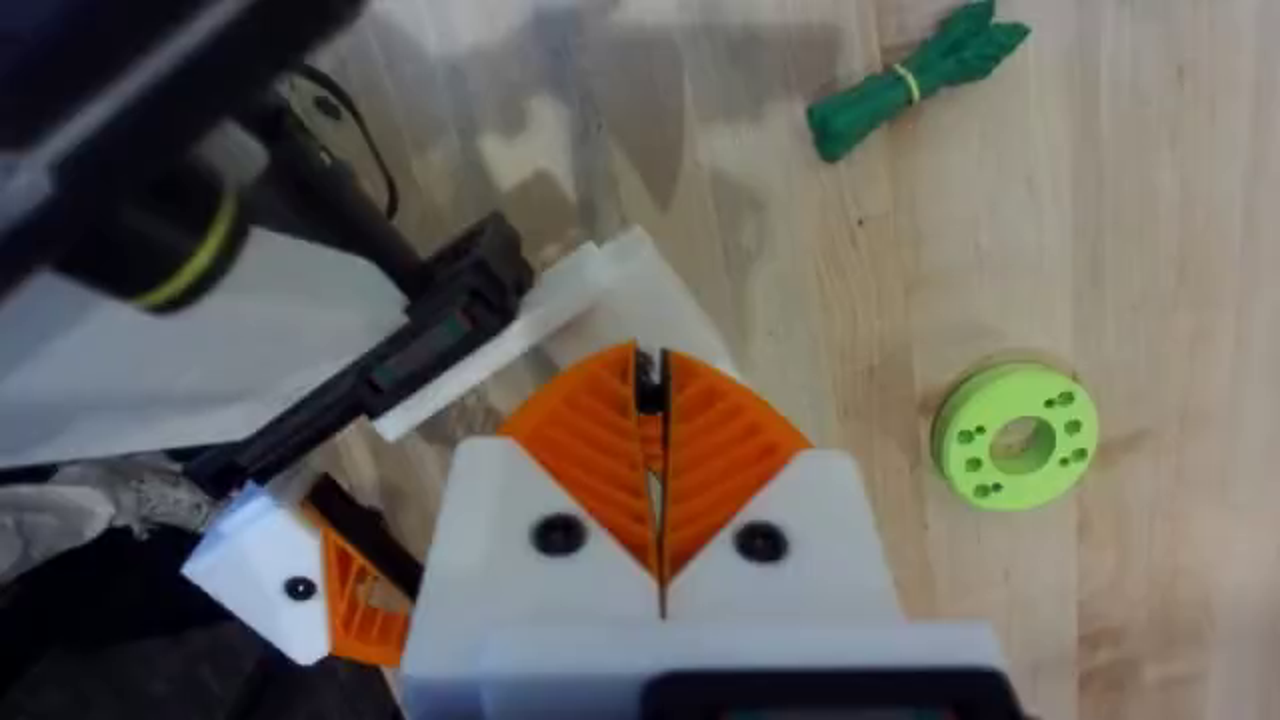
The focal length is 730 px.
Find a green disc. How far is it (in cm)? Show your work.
Position in the image: (1015, 423)
Edges: (959, 493), (1070, 381)
Size in the image = √((1070 − 959)² + (493 − 381)²) = 158 px
True size ≈ 8.6 cm
Depth = focal length × true size ÷ size in the image = 730 × 8.6 ÷ 158 = 39.7 cm
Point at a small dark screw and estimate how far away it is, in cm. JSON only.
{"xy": [757, 541], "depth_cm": 14.1}
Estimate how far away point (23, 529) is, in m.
1.135
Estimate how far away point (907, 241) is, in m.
0.384
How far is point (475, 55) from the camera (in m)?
0.341
